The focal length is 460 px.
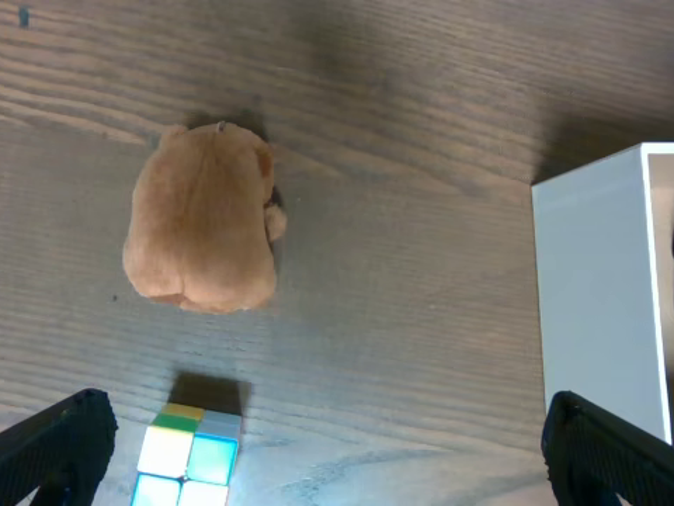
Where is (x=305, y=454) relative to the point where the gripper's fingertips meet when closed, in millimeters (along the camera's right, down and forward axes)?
(-17, 102, 210)

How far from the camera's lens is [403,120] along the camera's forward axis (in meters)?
0.33

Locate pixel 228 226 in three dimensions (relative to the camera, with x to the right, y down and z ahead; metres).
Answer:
(-0.055, -0.013, 0.229)

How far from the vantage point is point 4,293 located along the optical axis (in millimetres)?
282

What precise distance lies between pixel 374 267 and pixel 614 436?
0.25 m

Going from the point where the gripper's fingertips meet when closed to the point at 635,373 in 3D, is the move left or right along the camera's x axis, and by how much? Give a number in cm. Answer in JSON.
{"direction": "right", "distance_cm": 16.6}

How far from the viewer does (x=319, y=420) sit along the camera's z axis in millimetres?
308

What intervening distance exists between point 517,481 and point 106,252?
32.6cm

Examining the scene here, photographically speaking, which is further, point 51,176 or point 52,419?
point 51,176

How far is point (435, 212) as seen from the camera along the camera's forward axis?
332 mm

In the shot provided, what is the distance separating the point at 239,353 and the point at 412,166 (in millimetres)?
178

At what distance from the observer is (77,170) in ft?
0.97

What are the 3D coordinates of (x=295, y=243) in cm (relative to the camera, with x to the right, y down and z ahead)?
(-2.9, -0.6, 31.5)

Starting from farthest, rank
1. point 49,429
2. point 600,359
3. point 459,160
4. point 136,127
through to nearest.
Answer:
point 459,160 → point 136,127 → point 600,359 → point 49,429

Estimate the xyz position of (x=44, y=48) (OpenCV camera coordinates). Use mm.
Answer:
(-197, -137, 298)

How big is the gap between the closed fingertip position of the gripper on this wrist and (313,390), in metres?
0.22

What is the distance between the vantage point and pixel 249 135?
26.6cm

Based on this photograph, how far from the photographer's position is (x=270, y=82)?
320 millimetres

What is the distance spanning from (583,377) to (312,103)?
25.7 cm

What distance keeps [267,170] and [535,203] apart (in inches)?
7.96

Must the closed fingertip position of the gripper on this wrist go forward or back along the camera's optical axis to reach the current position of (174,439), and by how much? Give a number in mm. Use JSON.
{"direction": "forward", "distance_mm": 155}

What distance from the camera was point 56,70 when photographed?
0.977 feet

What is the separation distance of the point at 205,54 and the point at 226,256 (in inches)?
6.59

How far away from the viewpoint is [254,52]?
1.050 feet

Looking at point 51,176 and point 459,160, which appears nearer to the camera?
point 51,176

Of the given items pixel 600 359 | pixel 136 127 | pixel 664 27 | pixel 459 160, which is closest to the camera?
pixel 600 359
